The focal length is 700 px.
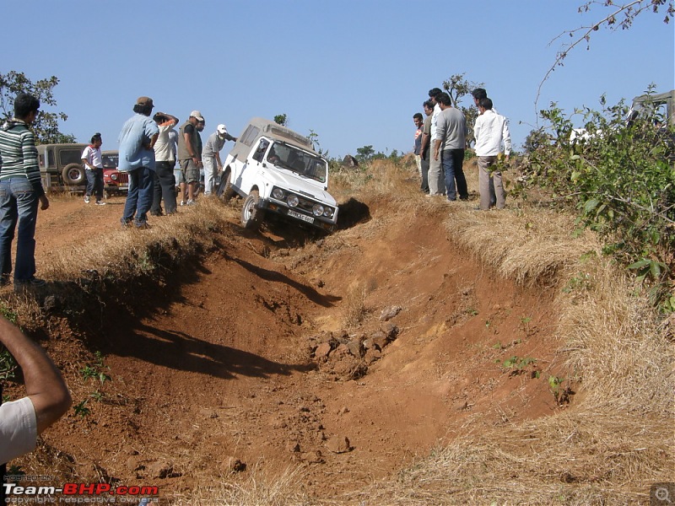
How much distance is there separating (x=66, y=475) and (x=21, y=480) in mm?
324

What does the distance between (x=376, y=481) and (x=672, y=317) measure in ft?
8.48

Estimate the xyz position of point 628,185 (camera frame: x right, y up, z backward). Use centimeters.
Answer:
(250, 59, -600)

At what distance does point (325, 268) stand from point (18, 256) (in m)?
6.32

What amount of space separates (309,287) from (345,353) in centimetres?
296

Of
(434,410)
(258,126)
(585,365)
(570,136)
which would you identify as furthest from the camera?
(258,126)

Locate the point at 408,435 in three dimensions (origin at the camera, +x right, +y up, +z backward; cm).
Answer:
(59, -152, -581)

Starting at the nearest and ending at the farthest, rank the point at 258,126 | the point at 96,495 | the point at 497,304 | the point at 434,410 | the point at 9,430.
1. the point at 9,430
2. the point at 96,495
3. the point at 434,410
4. the point at 497,304
5. the point at 258,126

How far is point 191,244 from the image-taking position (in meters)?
9.56

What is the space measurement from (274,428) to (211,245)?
4650 mm

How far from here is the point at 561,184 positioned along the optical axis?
793 centimetres

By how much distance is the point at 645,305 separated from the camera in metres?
5.39

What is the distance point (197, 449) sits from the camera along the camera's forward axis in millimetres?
5422

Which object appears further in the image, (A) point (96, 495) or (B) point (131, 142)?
(B) point (131, 142)

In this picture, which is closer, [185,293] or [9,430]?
[9,430]

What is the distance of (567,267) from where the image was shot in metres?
6.47

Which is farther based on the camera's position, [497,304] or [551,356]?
[497,304]

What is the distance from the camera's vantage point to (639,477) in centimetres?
396

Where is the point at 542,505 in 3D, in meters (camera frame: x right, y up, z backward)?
(1.11, -1.37, -3.78)

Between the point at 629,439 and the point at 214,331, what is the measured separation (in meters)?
4.96

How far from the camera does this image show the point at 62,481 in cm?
434

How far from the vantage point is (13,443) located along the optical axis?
2.43 metres

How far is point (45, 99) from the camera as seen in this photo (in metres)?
24.1
